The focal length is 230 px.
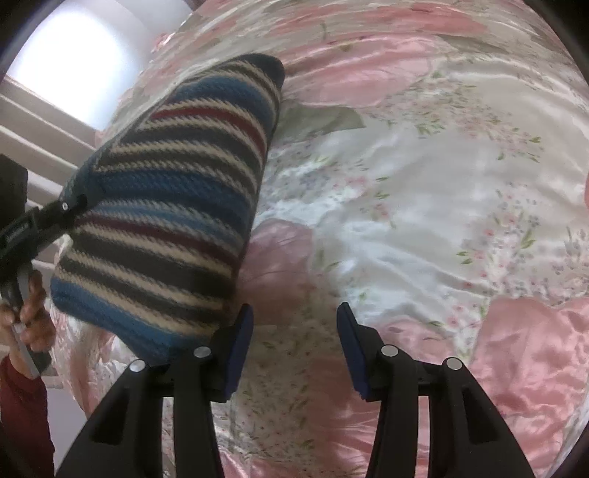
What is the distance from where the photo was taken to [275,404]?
13.5cm

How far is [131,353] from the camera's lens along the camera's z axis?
0.680 ft

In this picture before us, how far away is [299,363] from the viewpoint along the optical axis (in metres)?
0.14

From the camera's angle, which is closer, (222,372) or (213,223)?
(222,372)

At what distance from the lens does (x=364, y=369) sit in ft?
0.23

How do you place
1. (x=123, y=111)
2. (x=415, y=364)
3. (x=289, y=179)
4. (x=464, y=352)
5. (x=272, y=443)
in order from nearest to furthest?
(x=415, y=364), (x=464, y=352), (x=272, y=443), (x=289, y=179), (x=123, y=111)

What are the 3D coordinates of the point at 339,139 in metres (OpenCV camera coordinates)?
(0.039, -0.094, 0.173)

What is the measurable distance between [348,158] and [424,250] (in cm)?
9.2

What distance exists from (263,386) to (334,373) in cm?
5.5

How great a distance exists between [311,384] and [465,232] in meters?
0.14

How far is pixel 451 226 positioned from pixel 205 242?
5.96 inches

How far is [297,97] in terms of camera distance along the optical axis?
0.683ft

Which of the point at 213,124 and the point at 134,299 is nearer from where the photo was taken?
the point at 134,299

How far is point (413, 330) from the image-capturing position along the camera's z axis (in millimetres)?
115

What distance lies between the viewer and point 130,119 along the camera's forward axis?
1.459 feet

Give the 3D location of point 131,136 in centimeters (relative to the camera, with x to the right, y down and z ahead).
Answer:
(-13.2, -9.4, 13.1)

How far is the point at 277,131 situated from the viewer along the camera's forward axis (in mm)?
210

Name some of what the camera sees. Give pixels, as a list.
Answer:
- bright window (70, 63)
